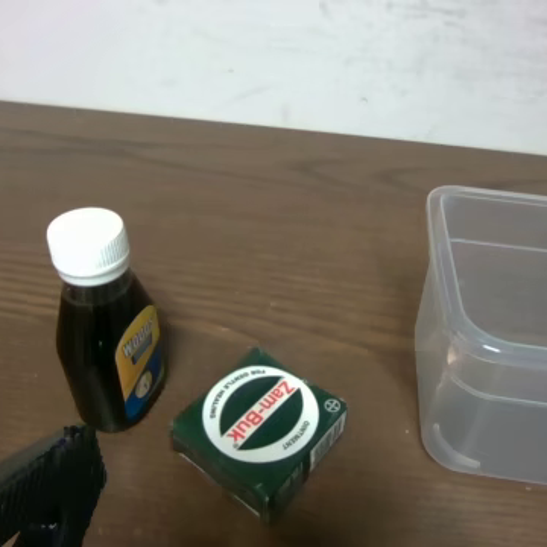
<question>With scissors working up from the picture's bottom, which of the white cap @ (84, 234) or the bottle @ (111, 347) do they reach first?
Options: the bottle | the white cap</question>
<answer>the bottle</answer>
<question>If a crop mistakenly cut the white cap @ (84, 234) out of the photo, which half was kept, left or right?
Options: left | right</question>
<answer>right</answer>
